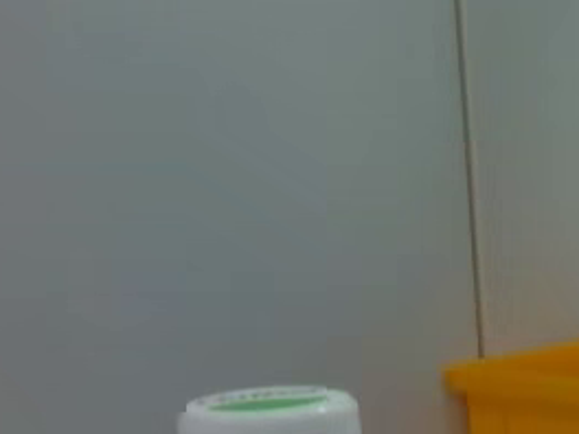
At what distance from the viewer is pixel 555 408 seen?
613 millimetres

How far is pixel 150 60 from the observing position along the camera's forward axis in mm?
545

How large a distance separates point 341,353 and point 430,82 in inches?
5.69

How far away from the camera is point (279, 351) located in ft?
1.938

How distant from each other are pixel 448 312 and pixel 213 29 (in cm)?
19.5

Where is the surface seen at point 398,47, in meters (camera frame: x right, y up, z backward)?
(0.053, 0.083, -0.644)

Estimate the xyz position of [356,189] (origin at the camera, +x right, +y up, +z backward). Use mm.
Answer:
(31, 13, -623)

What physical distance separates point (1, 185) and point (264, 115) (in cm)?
13.3

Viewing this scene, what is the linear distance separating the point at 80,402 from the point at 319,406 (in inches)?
12.57

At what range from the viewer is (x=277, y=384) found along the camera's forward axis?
0.588 metres

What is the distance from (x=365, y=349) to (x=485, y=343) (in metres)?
0.086

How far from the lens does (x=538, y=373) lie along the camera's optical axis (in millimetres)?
685

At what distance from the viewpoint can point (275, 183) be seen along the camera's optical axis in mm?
590

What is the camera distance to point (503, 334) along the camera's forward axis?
69.1cm

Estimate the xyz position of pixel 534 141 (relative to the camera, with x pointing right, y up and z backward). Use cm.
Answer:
(13.1, 4.1, -71.4)

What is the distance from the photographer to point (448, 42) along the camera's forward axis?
0.669 metres

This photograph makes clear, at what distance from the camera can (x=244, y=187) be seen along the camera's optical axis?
57.8 centimetres
